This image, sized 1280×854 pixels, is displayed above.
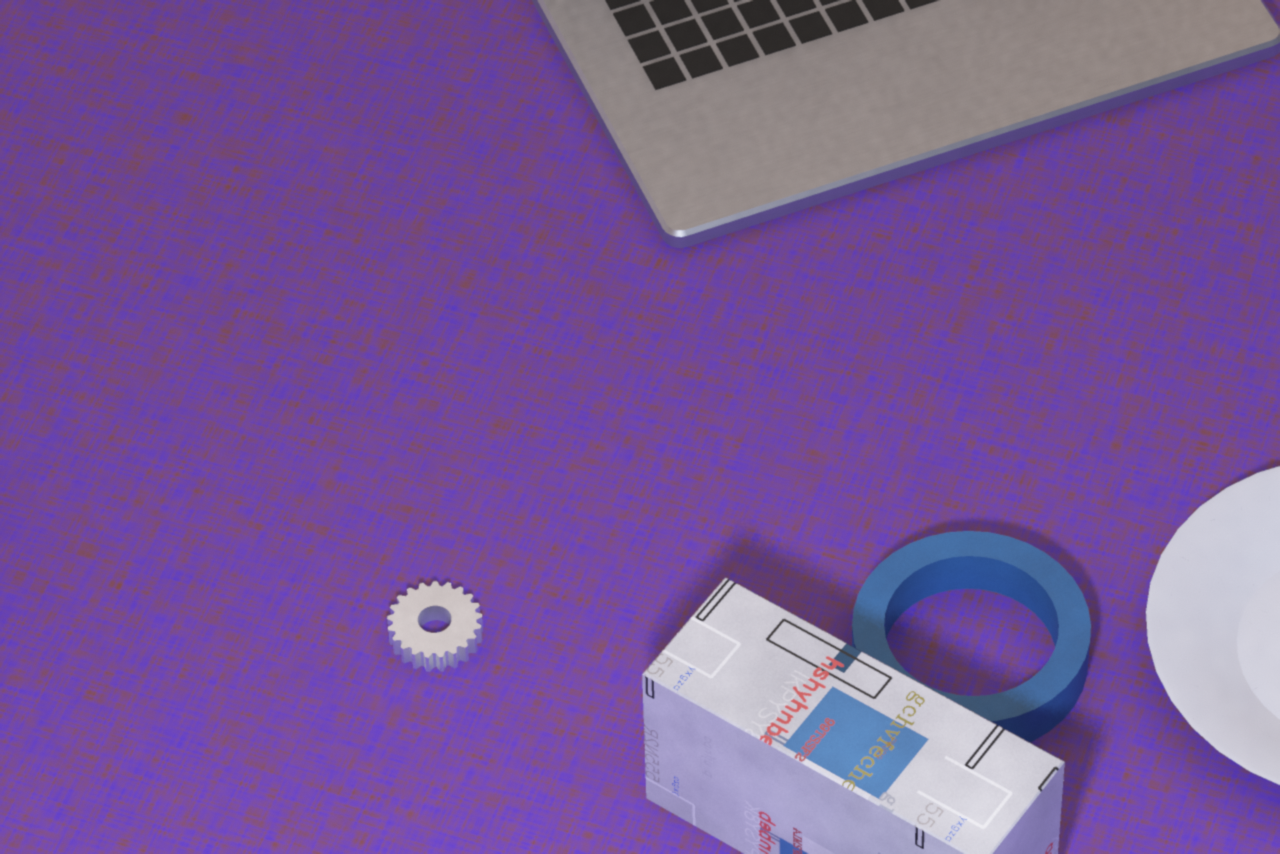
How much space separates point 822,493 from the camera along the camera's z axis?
2353 mm

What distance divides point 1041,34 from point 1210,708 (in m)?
0.405

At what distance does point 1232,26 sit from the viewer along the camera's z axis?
2512 mm

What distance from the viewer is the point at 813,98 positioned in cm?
248.8

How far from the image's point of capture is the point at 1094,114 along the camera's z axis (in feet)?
8.172

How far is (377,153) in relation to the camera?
2.487 meters

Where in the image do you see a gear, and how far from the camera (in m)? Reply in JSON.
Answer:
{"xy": [439, 643], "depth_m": 2.292}

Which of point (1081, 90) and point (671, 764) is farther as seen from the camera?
point (1081, 90)

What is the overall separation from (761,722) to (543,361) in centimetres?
30.2

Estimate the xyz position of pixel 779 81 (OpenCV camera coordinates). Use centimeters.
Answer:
(6.7, -16.5, 249.5)

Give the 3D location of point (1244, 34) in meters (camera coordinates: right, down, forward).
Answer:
(0.290, -0.188, 2.508)

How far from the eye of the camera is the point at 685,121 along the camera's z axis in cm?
248.0

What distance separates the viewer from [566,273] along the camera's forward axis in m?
2.438

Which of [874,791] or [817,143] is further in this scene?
[817,143]

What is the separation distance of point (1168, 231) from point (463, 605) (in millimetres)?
394

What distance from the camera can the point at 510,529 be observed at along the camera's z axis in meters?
2.344

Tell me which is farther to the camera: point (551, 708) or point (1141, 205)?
point (1141, 205)

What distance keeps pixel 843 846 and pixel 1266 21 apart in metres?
0.545
